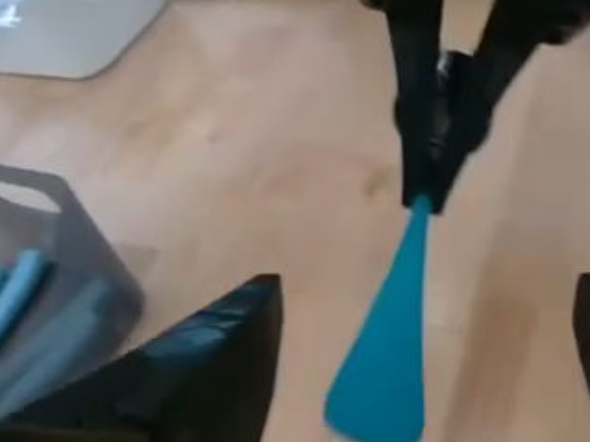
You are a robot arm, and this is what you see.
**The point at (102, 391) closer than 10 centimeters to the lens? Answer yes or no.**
Yes.

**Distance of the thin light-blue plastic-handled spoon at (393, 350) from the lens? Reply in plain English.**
Approximately 12.6 centimeters.

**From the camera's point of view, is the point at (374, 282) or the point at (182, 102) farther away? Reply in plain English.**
I think the point at (182, 102).

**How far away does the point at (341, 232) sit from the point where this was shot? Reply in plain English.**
Depth: 32.0 centimeters.

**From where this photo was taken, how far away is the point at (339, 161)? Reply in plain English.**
Maybe 35.6 centimeters.

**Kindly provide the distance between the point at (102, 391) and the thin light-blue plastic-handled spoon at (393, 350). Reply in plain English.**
Around 7.2 centimeters.

